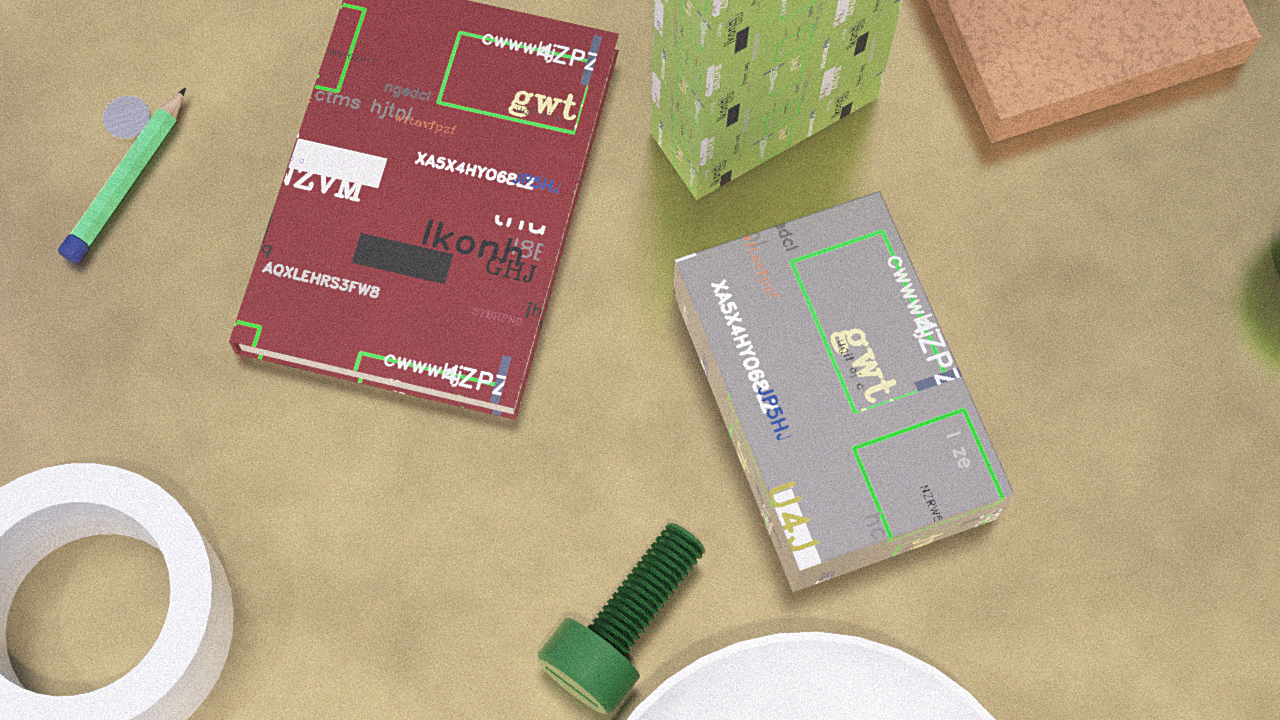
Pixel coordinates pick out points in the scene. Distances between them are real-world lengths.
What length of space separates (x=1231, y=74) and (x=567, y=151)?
0.300m

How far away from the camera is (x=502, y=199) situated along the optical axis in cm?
87.9

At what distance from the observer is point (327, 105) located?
89.3 centimetres

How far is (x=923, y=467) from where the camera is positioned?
2.680 ft

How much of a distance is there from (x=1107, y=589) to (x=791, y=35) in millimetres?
259

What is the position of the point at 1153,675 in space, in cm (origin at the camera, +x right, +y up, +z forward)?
(20.6, -12.7, 82.8)

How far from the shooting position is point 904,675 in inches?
30.55

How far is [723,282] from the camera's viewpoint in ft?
2.767

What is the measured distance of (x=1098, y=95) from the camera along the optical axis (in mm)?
898

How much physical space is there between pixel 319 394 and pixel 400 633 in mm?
109

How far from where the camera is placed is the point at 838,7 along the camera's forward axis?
80.3 centimetres

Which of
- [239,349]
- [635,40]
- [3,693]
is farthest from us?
[635,40]

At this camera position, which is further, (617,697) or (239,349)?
(239,349)

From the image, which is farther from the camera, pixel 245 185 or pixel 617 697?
pixel 245 185

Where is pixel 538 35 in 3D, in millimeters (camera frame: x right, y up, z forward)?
(-45, 143, 906)

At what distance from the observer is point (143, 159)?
893 mm

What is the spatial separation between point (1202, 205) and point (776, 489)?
0.241 metres
